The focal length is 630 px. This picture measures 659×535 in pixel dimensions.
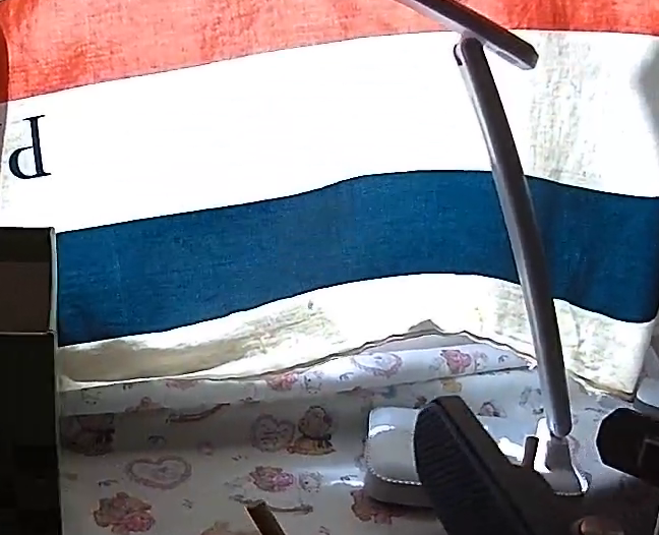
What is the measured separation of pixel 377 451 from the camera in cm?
34.2

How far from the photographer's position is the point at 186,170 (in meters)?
0.323

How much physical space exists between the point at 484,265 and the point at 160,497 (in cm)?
22.4

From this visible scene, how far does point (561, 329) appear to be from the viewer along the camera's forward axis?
34.0cm

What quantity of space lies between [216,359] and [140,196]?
0.101m

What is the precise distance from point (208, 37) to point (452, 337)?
25.1 cm

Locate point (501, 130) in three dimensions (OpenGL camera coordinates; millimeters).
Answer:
(87, 64, -294)

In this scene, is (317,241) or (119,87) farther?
(317,241)

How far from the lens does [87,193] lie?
1.029ft

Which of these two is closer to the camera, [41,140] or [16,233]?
[16,233]

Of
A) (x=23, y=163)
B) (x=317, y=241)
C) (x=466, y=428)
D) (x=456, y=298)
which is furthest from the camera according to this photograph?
(x=456, y=298)

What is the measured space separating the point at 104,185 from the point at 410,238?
180 mm

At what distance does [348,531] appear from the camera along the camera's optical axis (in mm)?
299

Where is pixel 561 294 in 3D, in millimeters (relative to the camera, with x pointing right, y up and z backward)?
(131, -16, -332)

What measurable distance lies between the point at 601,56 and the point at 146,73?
23.6 centimetres

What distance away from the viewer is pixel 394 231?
0.371 metres

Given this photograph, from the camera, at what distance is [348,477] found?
346mm

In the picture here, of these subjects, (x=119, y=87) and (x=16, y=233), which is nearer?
(x=16, y=233)

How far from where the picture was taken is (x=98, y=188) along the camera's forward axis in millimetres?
315

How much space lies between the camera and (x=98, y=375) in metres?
0.323

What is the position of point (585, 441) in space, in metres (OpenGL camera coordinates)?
(0.186, -0.122, -0.406)

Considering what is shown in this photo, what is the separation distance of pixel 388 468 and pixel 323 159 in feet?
0.561

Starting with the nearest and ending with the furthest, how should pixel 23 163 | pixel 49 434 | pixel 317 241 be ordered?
pixel 49 434 → pixel 23 163 → pixel 317 241
